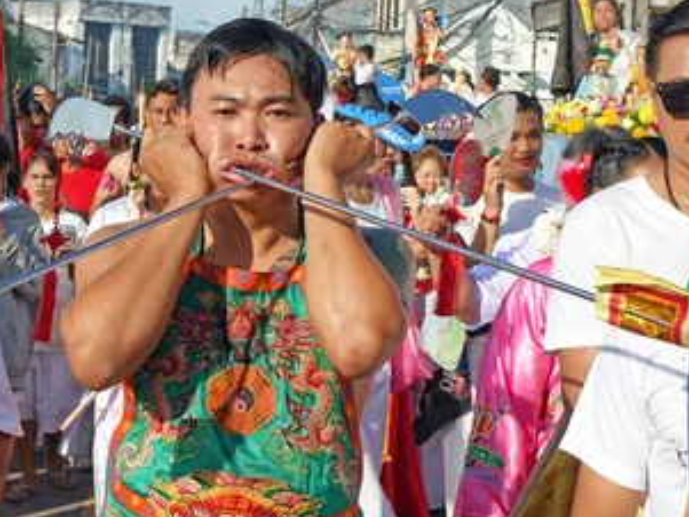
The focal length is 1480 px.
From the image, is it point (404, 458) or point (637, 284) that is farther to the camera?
point (404, 458)

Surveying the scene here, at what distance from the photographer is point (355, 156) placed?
2906 millimetres

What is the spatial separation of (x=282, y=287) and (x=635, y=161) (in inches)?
88.1

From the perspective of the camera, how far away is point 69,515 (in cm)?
802

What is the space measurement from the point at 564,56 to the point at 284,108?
12.0 m

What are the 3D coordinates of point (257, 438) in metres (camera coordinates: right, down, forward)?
(-0.16, 0.34, 2.80)

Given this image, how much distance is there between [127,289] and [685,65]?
147 centimetres

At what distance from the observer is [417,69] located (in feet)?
55.7

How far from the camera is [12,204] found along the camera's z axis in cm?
797

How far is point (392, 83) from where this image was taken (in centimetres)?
1095

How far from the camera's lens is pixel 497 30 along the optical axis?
3588cm

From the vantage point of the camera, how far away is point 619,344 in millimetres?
2565

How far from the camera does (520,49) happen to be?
3275cm

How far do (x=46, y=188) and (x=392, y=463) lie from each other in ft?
12.7

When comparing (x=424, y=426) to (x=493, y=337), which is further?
(x=424, y=426)

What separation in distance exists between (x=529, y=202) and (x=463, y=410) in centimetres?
142

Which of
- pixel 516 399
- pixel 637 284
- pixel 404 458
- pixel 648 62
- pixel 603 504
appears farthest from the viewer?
pixel 404 458

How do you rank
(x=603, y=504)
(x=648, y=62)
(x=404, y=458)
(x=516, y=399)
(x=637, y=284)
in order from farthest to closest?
(x=404, y=458) > (x=516, y=399) > (x=648, y=62) > (x=603, y=504) > (x=637, y=284)

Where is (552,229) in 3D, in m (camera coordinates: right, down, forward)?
(0.79, -0.11, 5.73)

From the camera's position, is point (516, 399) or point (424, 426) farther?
point (424, 426)

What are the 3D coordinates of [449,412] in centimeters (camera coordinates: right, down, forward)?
(46, 67, 646)

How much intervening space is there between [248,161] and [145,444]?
1.90ft

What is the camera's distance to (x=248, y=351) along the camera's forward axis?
9.39 feet
